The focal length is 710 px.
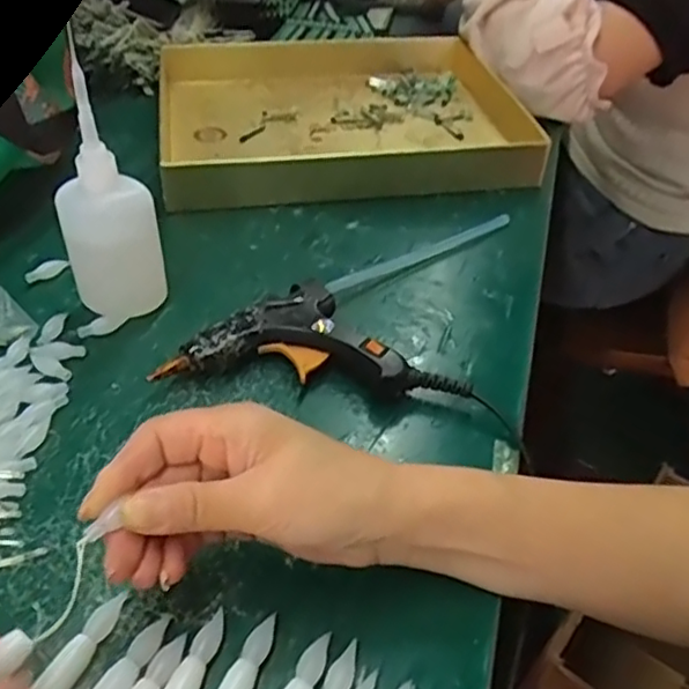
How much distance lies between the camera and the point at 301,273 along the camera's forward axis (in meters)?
0.487

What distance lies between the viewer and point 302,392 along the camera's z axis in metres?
0.410

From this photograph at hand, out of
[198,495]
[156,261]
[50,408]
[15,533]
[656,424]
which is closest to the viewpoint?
[198,495]

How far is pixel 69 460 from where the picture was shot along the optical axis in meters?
0.369

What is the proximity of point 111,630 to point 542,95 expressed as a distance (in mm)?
571

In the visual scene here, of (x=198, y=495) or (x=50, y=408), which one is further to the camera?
(x=50, y=408)

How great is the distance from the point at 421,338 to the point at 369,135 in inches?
10.63

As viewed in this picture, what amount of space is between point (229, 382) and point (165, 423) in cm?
12.9

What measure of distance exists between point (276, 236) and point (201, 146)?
148mm

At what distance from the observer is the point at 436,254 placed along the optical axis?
20.36 inches

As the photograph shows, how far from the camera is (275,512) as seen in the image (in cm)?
27.3

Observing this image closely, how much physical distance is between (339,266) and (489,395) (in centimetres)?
15.1

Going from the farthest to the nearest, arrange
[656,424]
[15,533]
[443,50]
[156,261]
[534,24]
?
[656,424]
[443,50]
[534,24]
[156,261]
[15,533]

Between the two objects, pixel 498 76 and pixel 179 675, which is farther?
pixel 498 76

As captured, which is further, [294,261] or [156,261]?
[294,261]

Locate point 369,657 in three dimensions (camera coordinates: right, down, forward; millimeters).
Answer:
(10, 132, 298)

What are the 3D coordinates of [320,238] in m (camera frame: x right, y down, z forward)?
(-0.018, -0.078, 0.524)

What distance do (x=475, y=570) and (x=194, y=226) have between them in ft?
1.115

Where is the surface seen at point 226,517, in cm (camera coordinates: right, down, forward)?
(-4.6, 6.7, 27.4)

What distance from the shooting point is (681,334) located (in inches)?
39.19

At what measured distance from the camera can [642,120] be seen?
820 millimetres

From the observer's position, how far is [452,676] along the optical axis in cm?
29.8

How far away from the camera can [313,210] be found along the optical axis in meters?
0.548
